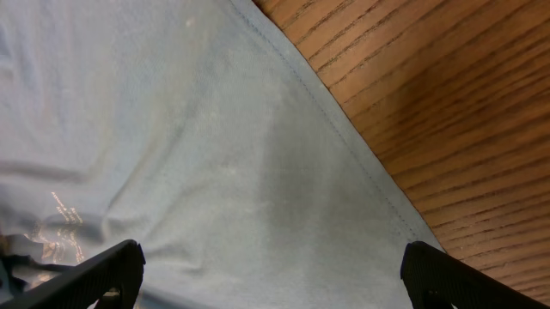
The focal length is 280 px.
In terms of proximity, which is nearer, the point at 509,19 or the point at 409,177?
the point at 509,19

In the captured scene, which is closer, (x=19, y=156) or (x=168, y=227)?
(x=168, y=227)

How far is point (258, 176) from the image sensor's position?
0.601 feet

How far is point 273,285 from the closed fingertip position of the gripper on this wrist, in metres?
0.125

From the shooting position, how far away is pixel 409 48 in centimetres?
13.5

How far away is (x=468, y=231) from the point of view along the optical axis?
0.149m

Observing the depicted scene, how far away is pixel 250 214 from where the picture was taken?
19.4 cm

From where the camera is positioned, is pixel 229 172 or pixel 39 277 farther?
pixel 39 277

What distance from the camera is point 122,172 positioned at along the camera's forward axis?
22.5 cm

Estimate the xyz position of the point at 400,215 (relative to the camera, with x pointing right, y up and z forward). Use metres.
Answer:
(0.073, -0.036, 0.159)

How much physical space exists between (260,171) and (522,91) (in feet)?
0.456

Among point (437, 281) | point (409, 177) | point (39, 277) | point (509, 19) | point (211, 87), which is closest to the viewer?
point (437, 281)

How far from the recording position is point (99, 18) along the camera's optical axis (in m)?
0.191

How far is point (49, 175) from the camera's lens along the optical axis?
25.9 centimetres

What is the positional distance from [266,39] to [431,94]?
0.300 feet

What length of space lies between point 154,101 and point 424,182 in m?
0.178

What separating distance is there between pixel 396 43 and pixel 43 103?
0.273 meters

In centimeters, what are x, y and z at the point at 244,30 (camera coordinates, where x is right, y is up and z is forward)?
(-1.6, 7.1, 15.9)

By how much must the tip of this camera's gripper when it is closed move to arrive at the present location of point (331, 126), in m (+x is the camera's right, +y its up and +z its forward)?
(0.034, 0.050, 0.064)

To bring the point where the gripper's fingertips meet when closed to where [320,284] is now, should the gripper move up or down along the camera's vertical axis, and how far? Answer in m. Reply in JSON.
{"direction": "down", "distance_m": 0.055}

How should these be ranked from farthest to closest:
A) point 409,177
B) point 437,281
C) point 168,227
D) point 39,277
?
point 39,277
point 168,227
point 409,177
point 437,281

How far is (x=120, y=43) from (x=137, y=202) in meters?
0.122

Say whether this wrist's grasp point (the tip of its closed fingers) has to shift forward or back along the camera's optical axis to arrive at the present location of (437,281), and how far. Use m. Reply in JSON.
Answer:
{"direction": "back", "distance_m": 0.019}

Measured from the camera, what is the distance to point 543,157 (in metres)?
0.129

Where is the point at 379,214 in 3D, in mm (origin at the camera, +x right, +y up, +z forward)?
(63, -36, 163)

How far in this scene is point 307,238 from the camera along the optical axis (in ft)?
0.603

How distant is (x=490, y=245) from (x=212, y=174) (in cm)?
16.9
